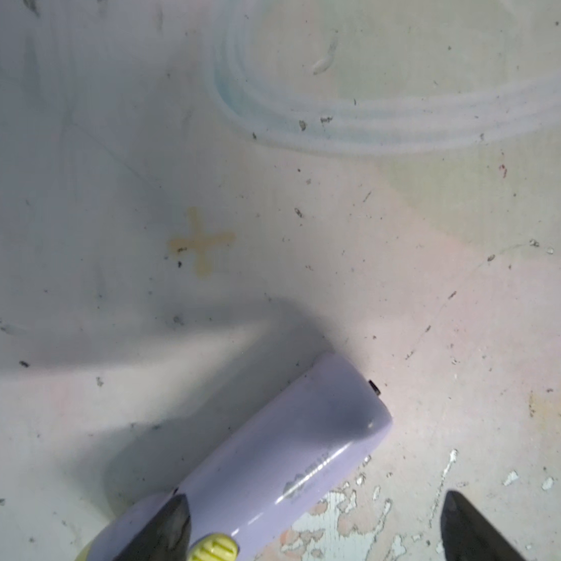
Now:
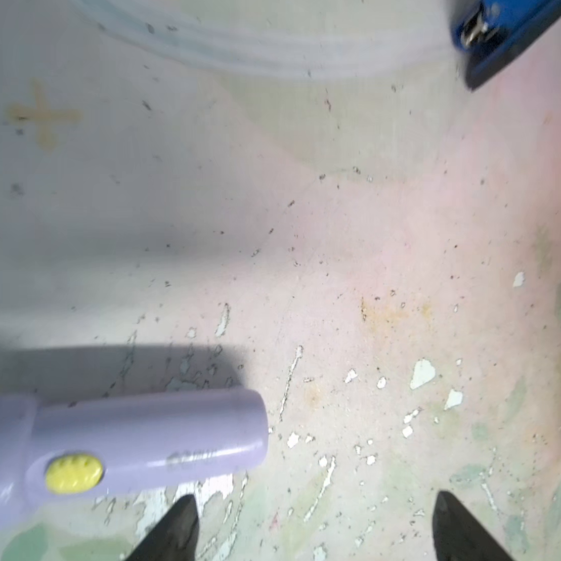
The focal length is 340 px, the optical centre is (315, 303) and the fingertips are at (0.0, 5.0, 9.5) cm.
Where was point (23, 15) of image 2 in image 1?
[180, 144]
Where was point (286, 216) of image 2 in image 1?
[446, 309]
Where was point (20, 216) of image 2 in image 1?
[179, 346]
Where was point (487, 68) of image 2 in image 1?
out of view
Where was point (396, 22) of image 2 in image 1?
out of view
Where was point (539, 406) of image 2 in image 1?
out of view
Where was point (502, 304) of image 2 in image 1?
out of view
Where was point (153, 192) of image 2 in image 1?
[304, 305]
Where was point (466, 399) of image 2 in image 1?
out of view
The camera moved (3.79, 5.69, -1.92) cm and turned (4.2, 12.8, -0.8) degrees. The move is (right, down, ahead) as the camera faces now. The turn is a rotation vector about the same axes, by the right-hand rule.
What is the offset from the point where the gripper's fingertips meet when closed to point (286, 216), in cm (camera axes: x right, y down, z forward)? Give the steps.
In image 1: (446, 309)
Lens distortion: small
Without the rotation = (446, 309) rotated by (-4.2, -12.8, 0.8) degrees = (364, 334)
Shift in y = 334 - 216 = 118 px
Pixels from centre = 334 - 303 = 31 px
Depth = (focal length * move down - pixels from centre * move ahead) / shift = (340 * 5.69 - 31 * (-1.92)) / 118 = (1934.6 - (-59.52)) / 118 = 1994.12 / 118 = 16.9 cm
Right of the camera ~ -1.4 cm
Down from the camera ~ -4.1 cm
Offset = (right, down, depth) - fingertips = (-1.4, -4.1, 16.9) - (0.0, 5.0, 9.5) = (-1.4, -9.1, 7.4) cm
Between the fingers? no
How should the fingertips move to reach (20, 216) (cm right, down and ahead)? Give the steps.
In image 1: (179, 346)
Lens distortion: small
Without the rotation = (179, 346) rotated by (-4.2, -12.8, 0.8) degrees = (77, 376)
Shift in y = 376 - 216 = 160 px
Pixels from centre = 376 - 303 = 73 px
Depth = (focal length * move down - pixels from centre * move ahead) / shift = (340 * 5.69 - 73 * (-1.92)) / 160 = (1934.6 - (-140.16)) / 160 = 2074.76 / 160 = 13.0 cm
Right of the camera = (x - centre x) * depth / focal length = (20 - 315) * 13.0 / 340 = -11.3 cm
Down from the camera = (y - centre y) * depth / focal length = (216 - 303) * 13.0 / 340 = -3.3 cm
Offset = (right, down, depth) - fingertips = (-11.3, -3.3, 13.0) - (0.0, 5.0, 9.5) = (-11.3, -8.3, 3.5) cm
Between the fingers? no
